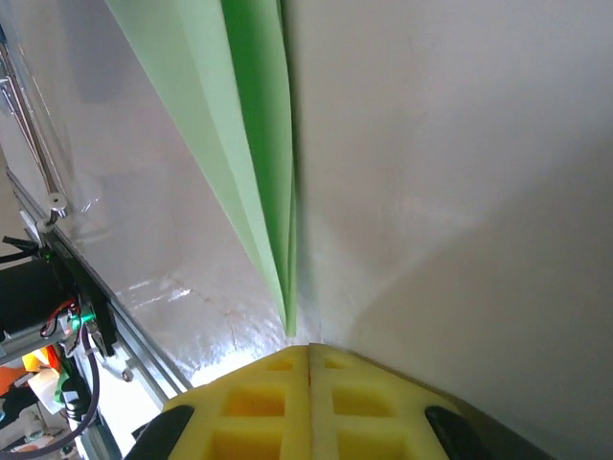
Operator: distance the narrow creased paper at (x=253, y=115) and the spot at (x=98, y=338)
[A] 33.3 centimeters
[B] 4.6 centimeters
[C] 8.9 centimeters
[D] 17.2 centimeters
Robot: A
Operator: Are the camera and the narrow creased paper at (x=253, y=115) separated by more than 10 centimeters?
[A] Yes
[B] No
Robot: B
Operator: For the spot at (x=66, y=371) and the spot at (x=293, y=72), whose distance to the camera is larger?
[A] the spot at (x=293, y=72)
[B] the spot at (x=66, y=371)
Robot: B
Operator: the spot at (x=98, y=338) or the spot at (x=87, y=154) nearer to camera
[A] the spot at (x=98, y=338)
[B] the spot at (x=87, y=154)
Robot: B
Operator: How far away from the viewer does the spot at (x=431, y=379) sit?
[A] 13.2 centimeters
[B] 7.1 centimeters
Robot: B
